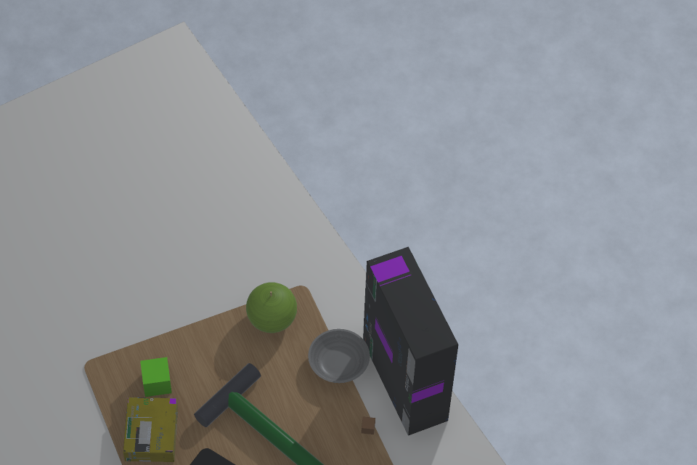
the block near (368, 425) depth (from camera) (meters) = 2.62
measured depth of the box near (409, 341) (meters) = 2.46
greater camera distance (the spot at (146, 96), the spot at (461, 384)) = spot at (461, 384)
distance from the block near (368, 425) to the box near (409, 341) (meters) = 0.21
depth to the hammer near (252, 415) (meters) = 2.62
